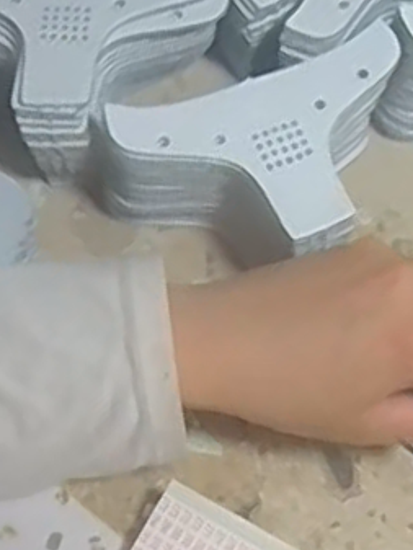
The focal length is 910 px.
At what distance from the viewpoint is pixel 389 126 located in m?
0.43

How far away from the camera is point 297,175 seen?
0.36m

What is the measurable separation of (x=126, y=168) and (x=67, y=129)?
0.099ft

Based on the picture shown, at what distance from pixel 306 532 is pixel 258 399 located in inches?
2.96

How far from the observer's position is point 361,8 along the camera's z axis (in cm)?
39.9

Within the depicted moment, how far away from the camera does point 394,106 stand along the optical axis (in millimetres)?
417

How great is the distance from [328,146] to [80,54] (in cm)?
10.7

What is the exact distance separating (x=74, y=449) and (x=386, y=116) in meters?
0.21

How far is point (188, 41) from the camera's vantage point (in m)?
0.41

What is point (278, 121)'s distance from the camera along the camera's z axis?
37.0cm

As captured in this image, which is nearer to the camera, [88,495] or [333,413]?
[333,413]

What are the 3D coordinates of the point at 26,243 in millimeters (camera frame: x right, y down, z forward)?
(-68, -12, 346)

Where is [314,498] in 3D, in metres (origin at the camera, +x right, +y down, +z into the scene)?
(0.044, 0.091, 0.364)

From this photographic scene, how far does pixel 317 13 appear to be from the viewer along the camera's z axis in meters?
0.40

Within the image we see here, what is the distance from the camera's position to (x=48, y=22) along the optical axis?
38.1 centimetres

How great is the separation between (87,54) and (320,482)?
0.20 m

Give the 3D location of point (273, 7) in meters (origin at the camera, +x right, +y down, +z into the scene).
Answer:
(0.027, -0.111, 0.398)

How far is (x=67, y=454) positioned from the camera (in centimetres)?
32.0

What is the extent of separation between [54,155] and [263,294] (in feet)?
0.39

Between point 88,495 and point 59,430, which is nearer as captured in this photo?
point 59,430
